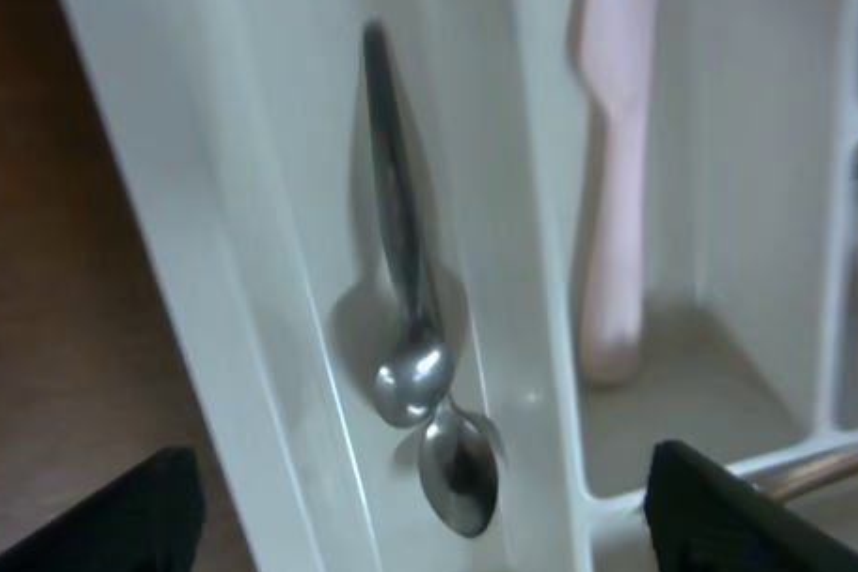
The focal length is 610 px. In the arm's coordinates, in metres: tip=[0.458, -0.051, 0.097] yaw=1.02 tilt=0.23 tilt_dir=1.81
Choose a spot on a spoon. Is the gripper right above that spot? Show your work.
Spoon: at (458, 465)
Spot straight below the gripper: (373, 270)
Error right in the picture ~ 0.029 m
Error up in the picture ~ -0.074 m
Picture right, in the arm's axes = (cos(yaw), sin(yaw)) = (cos(1.02), sin(1.02)) = (0.523, 0.852)
Picture up, in the arm's axes = (-sin(yaw), cos(yaw)) = (-0.852, 0.523)
Move = error right * picture right + error up * picture up = 0.029 * (0.523, 0.852) + (-0.074) * (-0.852, 0.523) = (0.078, -0.014) m
Target = tip + move = (0.458, -0.051) + (0.078, -0.014) = (0.536, -0.065) m
Distance to move = sqrt(0.078**2 + (-0.014)**2) = 0.079 m
Lined up (within 0.02 m)? 0.079 >= 0.02, so no
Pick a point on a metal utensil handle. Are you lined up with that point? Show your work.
Metal utensil handle: at (392, 172)
Spot straight below the gripper: (373, 270)
Error right in the picture ~ 0.005 m
Error up in the picture ~ 0.031 m
Picture right, in the arm's axes = (cos(yaw), sin(yaw)) = (cos(1.02), sin(1.02)) = (0.523, 0.852)
Picture up, in the arm's axes = (-sin(yaw), cos(yaw)) = (-0.852, 0.523)
Move = error right * picture right + error up * picture up = 0.005 * (0.523, 0.852) + 0.031 * (-0.852, 0.523) = (-0.024, 0.020) m
Target = tip + move = (0.458, -0.051) + (-0.024, 0.020) = (0.434, -0.031) m
Distance to move = sqrt((-0.024)**2 + 0.020**2) = 0.031 m
Lined up (within 0.02 m)? 0.031 >= 0.02, so no
